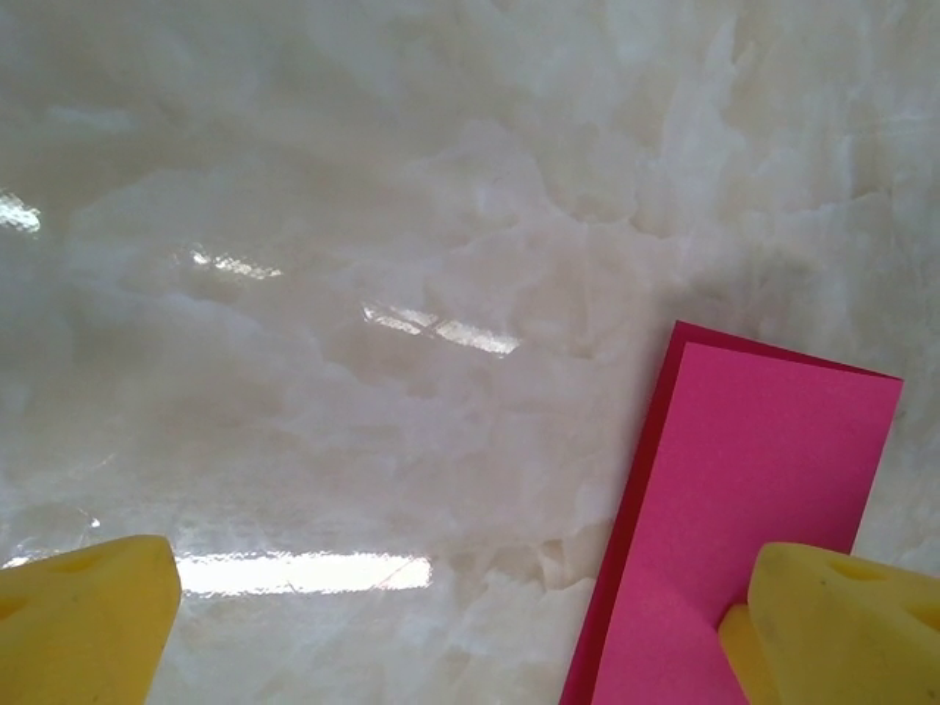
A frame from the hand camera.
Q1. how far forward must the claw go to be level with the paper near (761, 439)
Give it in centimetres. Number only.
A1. 8.0

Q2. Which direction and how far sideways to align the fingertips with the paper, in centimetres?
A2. right by 9.2

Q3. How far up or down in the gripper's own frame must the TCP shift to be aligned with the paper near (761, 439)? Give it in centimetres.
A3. down by 2.9

